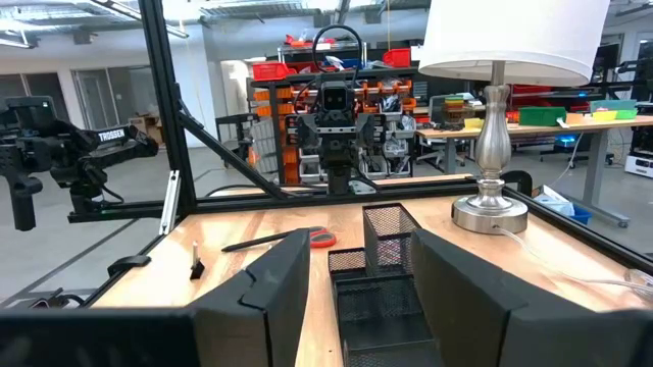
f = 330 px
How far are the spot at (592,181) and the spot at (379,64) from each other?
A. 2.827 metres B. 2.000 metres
B
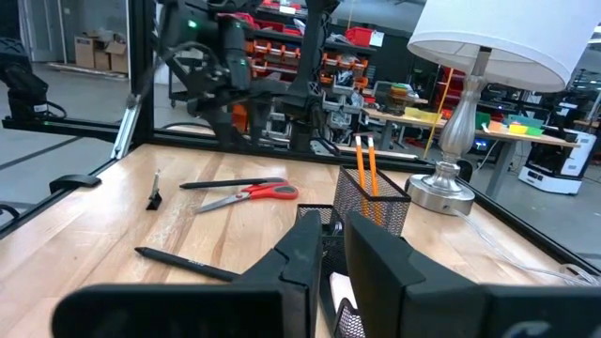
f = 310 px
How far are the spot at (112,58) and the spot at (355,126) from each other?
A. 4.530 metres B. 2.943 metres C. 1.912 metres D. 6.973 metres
A
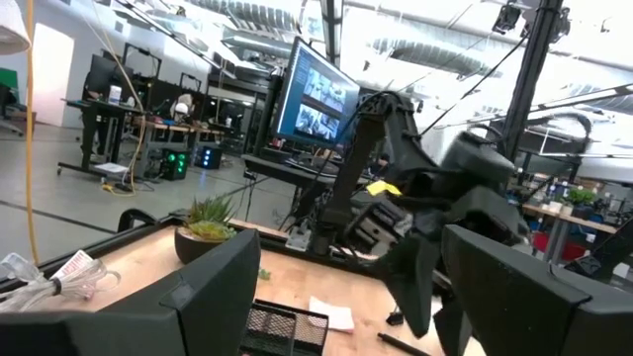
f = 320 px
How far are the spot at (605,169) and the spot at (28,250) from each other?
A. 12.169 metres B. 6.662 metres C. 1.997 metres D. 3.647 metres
B
